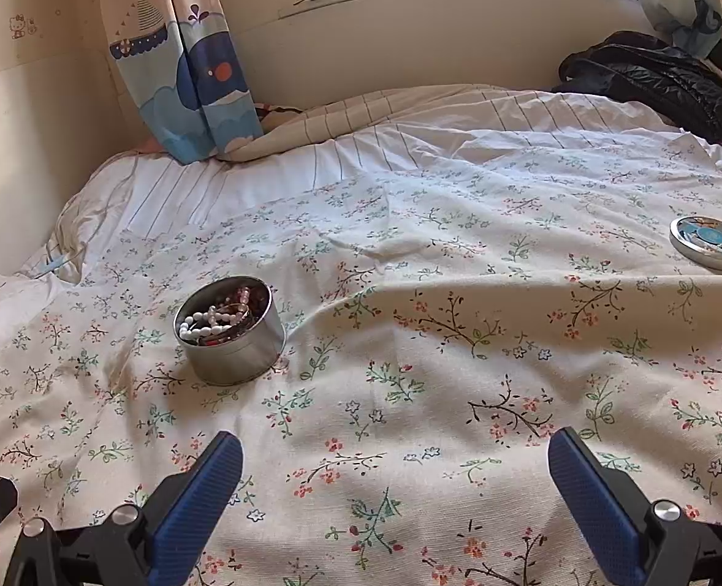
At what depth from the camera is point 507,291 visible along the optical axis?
0.861ft

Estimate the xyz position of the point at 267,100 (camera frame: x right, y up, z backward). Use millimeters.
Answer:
(-305, 614, -1065)

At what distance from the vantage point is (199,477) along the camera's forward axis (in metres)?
0.083

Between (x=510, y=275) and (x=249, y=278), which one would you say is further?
(x=249, y=278)

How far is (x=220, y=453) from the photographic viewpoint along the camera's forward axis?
9.7 centimetres

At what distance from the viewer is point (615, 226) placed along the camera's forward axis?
317 millimetres

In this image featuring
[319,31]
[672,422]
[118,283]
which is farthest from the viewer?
[319,31]

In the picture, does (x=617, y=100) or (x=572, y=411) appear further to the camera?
(x=617, y=100)

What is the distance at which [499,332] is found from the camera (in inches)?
10.31

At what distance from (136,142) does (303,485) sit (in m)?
1.397

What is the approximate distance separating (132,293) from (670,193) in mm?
774

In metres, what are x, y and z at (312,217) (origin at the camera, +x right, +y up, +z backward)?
(-0.071, 0.109, -0.537)

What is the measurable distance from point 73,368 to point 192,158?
28.73 inches

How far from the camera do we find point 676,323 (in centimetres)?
20.0

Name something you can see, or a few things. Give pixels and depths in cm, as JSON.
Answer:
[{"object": "round silver tin", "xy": [231, 335], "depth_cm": 31.0}, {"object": "curtain", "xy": [186, 61], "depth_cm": 81.5}, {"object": "black jacket", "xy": [657, 79], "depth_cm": 56.2}]

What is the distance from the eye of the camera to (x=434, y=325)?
285 mm

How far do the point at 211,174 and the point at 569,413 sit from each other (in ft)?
3.142

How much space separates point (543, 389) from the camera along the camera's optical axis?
21.7 centimetres
